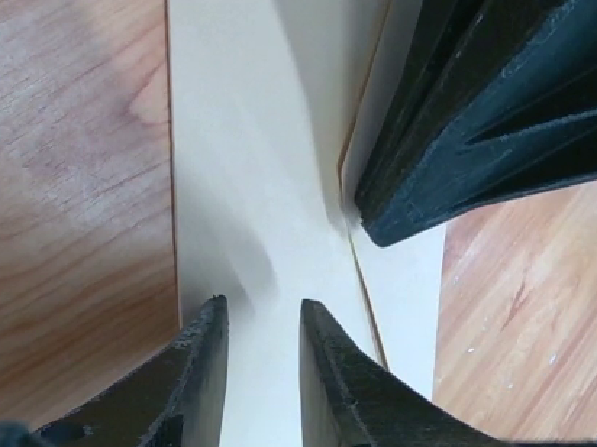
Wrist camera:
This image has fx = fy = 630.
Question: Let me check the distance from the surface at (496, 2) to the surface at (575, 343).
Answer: 10.8in

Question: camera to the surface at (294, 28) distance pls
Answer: 5.9in

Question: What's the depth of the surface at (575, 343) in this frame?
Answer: 13.9in

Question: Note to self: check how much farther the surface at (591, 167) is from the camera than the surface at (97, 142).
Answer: 1.5in

